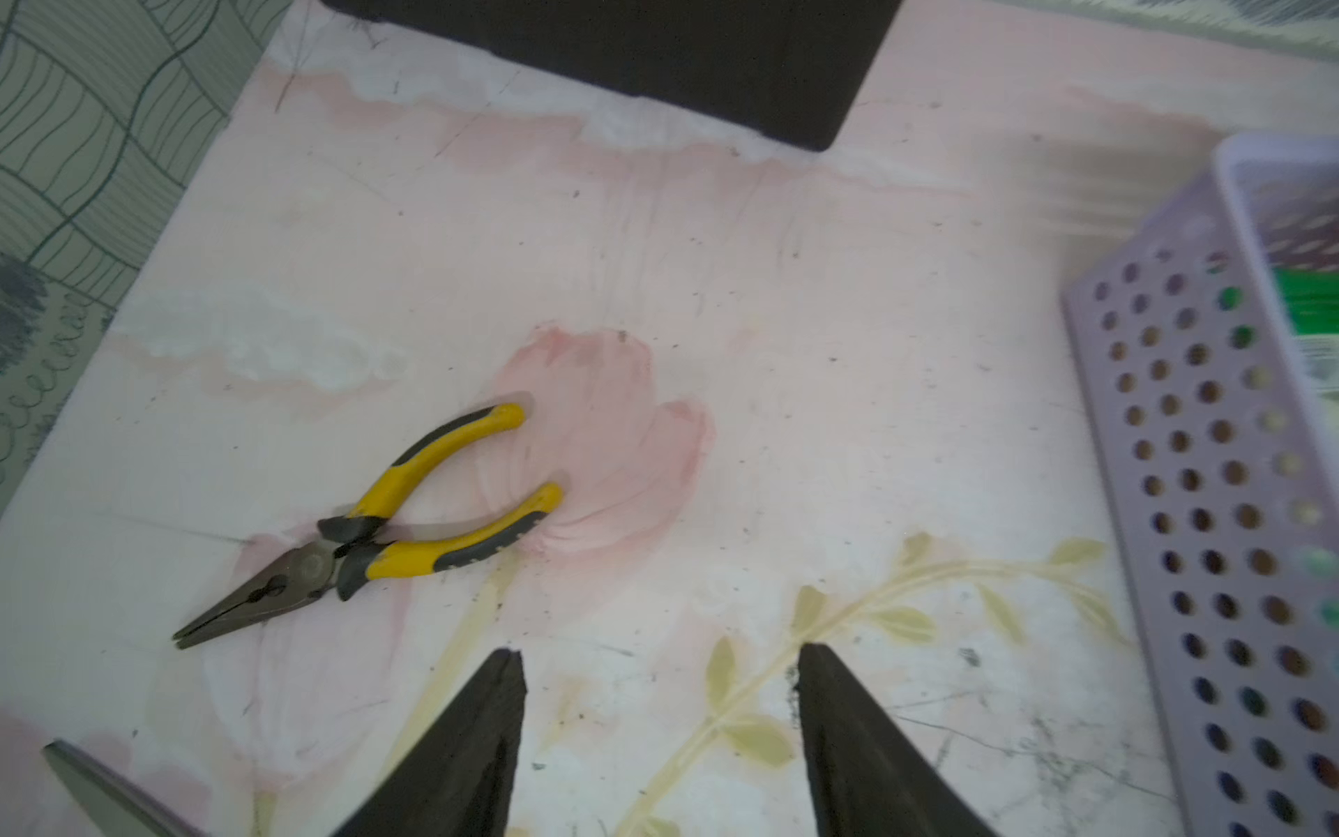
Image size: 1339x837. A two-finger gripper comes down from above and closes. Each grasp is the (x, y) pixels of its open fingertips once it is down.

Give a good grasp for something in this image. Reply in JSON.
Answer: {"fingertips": [[349, 485], [396, 618]]}

